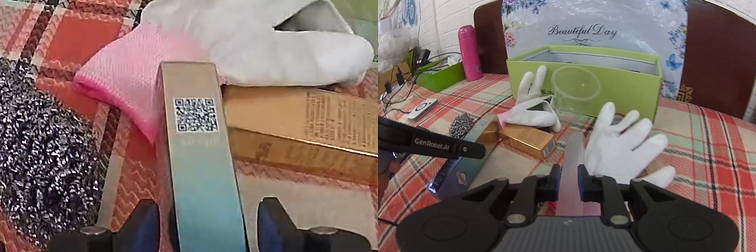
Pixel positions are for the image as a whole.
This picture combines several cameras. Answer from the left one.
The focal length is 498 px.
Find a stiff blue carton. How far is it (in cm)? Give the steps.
Location: (209, 198)
Edge pixels: (175, 209), (242, 201)
Span in pixels = √((242 − 175)² + (209 − 201)²) = 67 px
Actual span ≈ 1.9 cm
Distance from the camera = focal length × actual span ÷ span in pixels = 498 × 1.9 ÷ 67 = 14.1 cm
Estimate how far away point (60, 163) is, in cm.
16.7
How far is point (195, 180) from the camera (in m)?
0.138
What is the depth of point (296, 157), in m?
0.206
